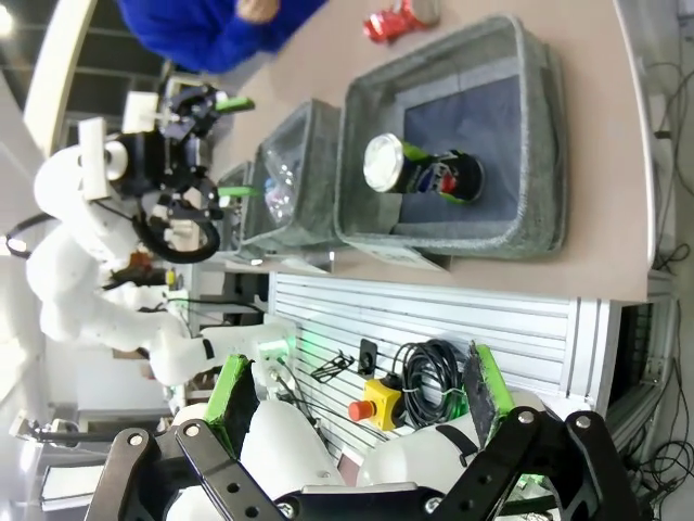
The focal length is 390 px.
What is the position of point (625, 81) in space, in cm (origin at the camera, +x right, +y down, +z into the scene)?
(25.5, -17.2, 27.2)

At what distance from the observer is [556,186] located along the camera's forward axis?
0.338 meters

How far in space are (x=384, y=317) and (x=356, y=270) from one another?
0.187 meters

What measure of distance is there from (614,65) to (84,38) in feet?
20.401

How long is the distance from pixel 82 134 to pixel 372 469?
0.460m

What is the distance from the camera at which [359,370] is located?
2.743ft

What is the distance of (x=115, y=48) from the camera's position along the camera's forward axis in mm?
4302

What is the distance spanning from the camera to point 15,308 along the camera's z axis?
321.7 cm

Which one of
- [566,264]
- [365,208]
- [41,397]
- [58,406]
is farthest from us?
[58,406]

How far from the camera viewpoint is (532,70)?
30.0cm

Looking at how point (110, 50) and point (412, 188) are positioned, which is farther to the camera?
point (110, 50)

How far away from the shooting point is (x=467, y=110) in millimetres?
430

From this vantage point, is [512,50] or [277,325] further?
[277,325]

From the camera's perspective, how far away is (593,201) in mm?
314

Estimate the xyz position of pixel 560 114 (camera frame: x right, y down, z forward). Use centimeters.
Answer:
(20.9, -15.2, 33.2)

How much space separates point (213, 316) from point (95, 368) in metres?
3.798

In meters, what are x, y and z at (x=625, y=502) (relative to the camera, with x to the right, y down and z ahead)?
(0.068, 0.057, 0.068)

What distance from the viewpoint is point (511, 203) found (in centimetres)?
38.4

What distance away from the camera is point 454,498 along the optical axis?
7.7 cm

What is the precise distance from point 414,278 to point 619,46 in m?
0.377

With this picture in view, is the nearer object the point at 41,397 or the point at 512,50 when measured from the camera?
the point at 512,50

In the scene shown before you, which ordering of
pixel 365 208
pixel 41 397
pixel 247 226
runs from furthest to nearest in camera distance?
pixel 41 397
pixel 247 226
pixel 365 208

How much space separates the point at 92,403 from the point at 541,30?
660.4cm
